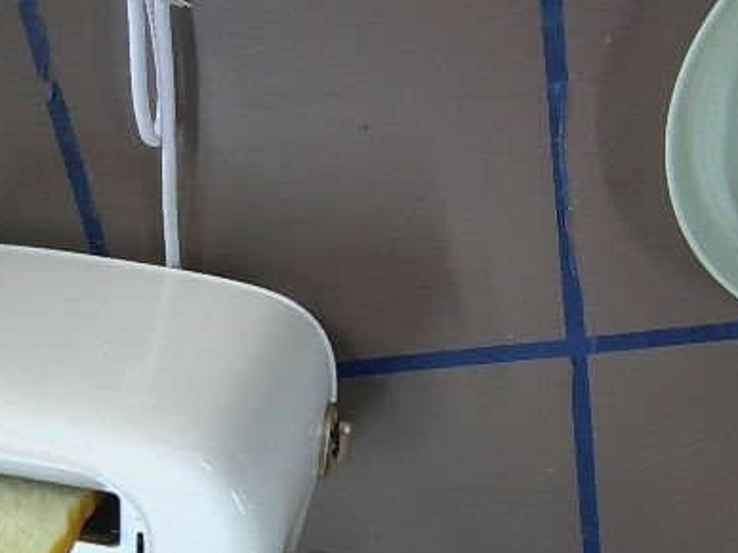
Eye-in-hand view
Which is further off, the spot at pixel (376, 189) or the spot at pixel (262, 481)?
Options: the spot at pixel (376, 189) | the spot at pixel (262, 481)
the spot at pixel (376, 189)
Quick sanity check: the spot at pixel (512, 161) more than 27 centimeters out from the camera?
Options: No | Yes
Yes
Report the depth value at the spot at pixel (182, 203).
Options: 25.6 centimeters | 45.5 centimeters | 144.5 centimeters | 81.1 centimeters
45.5 centimeters
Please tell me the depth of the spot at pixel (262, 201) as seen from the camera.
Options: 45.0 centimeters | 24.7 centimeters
45.0 centimeters
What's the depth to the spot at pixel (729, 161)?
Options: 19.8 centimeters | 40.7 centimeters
40.7 centimeters
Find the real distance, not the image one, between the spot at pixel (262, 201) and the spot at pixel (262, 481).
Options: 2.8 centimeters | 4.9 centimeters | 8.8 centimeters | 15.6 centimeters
15.6 centimeters
